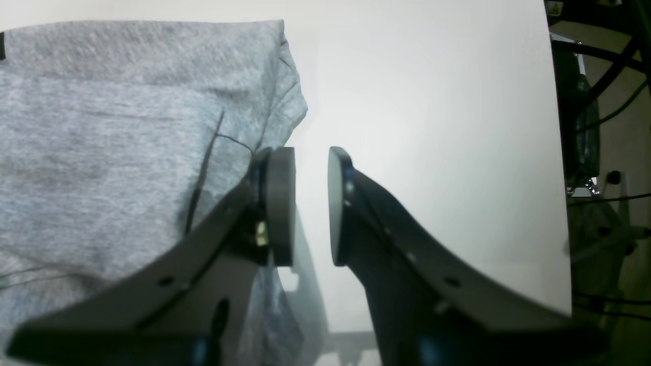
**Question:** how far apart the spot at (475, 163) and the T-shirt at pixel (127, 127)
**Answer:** 26.9 cm

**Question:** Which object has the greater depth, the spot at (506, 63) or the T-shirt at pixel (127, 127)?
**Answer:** The spot at (506, 63)

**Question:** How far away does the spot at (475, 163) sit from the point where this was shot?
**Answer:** 25.5 cm

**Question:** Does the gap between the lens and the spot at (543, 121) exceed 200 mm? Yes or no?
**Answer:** Yes

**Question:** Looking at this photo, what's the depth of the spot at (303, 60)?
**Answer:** 21.0 cm

